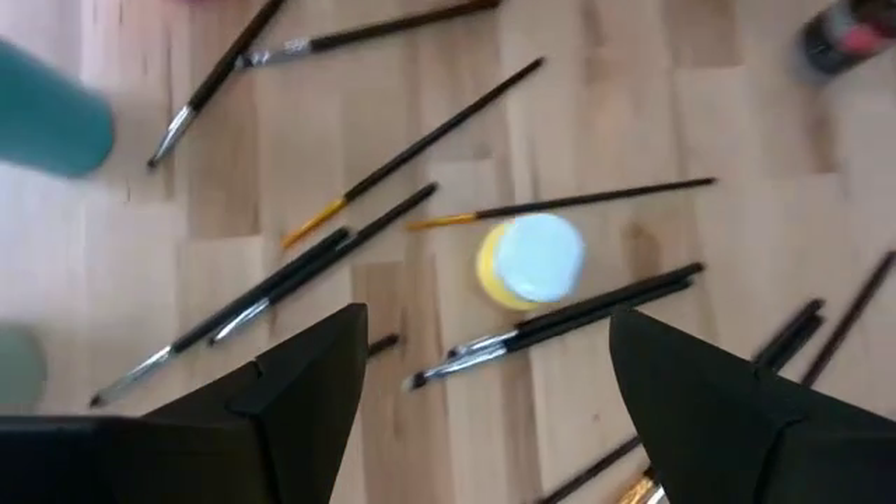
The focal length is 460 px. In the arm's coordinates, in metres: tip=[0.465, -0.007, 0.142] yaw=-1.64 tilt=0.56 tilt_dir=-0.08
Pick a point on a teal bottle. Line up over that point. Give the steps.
Teal bottle: at (58, 128)
Going straight down, the gripper lands at: (471, 344)
Offset right in the picture ≈ -0.188 m
Offset up in the picture ≈ 0.095 m
Picture right, in the arm's axes = (cos(yaw), sin(yaw)) = (cos(-1.64), sin(-1.64)) = (-0.069, -0.998)
Picture up, in the arm's axes = (-sin(yaw), cos(yaw)) = (0.998, -0.069)
Move = offset right × picture right + offset up × picture up = -0.188 × (-0.069, -0.998) + 0.095 × (0.998, -0.069) = (0.108, 0.181) m
New position = tip + move = (0.465, -0.007) + (0.108, 0.181) = (0.573, 0.174) m
Length of the move = √(0.108² + 0.181²) = 0.211 m
Lined up to begin with (within 0.02 m)? 0.211 ≥ 0.02, so no
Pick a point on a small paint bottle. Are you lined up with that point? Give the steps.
Small paint bottle: at (529, 258)
Going straight down, the gripper lands at: (471, 344)
Offset right in the picture ≈ 0.013 m
Offset up in the picture ≈ 0.023 m
Picture right, in the arm's axes = (cos(yaw), sin(yaw)) = (cos(-1.64), sin(-1.64)) = (-0.069, -0.998)
Picture up, in the arm's axes = (-sin(yaw), cos(yaw)) = (0.998, -0.069)
Move = offset right × picture right + offset up × picture up = 0.013 × (-0.069, -0.998) + 0.023 × (0.998, -0.069) = (0.022, -0.015) m
New position = tip + move = (0.465, -0.007) + (0.022, -0.015) = (0.487, -0.022) m
Length of the move = √(0.022² + (-0.015)²) = 0.027 m
Lined up (within 0.02 m)? 0.027 ≥ 0.02, so no
